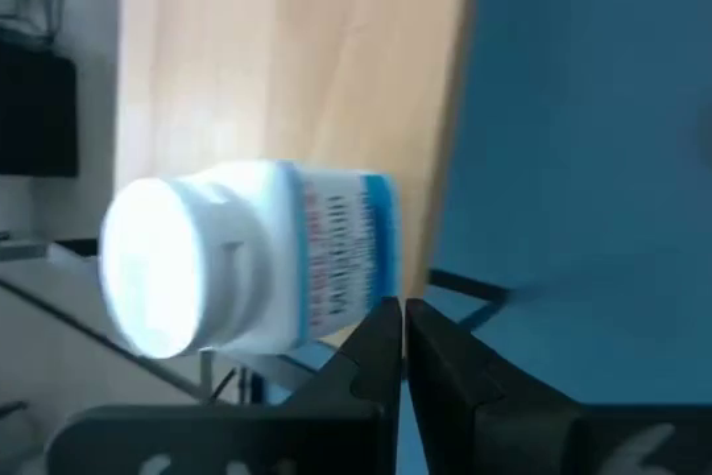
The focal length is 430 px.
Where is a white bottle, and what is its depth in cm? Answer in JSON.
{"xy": [249, 259], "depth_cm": 10.1}
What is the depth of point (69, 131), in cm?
208.9
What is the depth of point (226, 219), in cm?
9.8
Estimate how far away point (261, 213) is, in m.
0.11
